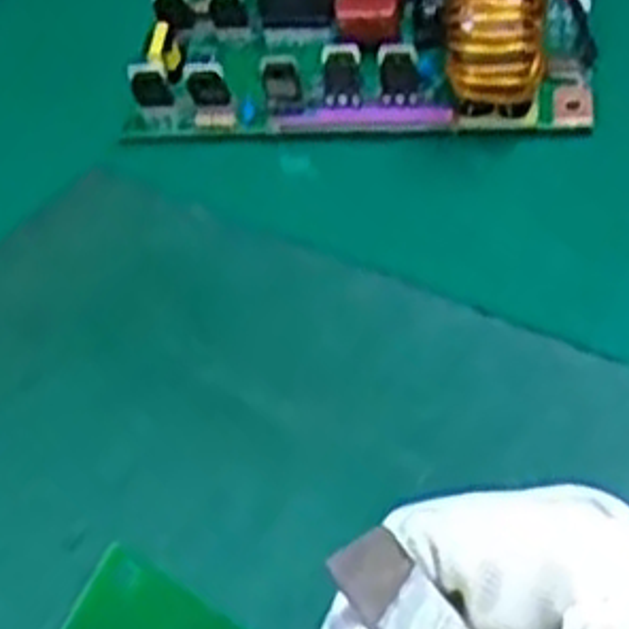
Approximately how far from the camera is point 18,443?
48.9 cm

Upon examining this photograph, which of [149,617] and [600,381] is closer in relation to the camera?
[149,617]

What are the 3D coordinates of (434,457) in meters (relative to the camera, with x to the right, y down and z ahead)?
(0.040, 0.048, 0.464)

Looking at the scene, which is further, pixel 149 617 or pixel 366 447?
pixel 366 447

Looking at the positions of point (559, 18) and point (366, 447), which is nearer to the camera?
point (366, 447)

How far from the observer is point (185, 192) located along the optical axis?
0.556 metres

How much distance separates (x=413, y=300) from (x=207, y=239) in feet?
0.284

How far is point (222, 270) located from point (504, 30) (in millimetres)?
141

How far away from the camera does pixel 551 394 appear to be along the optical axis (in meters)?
0.466

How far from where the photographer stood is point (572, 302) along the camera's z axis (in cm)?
50.3

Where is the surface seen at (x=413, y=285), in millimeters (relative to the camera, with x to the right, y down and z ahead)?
(36, -11, 515)

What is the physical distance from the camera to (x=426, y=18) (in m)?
0.588

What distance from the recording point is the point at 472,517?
1.018 ft

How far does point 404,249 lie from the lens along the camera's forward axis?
1.727 ft

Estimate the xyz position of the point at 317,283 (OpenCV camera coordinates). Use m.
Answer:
(0.001, -0.011, 0.521)

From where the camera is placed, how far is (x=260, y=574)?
45.6cm

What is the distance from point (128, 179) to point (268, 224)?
0.063 m

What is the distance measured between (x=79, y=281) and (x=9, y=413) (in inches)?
2.36

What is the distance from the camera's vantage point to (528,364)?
480 millimetres

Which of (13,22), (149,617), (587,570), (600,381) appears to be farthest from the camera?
(13,22)

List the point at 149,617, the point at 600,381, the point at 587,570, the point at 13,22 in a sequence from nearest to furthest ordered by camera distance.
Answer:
the point at 149,617 → the point at 587,570 → the point at 600,381 → the point at 13,22

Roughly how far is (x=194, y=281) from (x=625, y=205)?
0.168 m

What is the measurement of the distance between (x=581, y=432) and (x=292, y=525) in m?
0.100
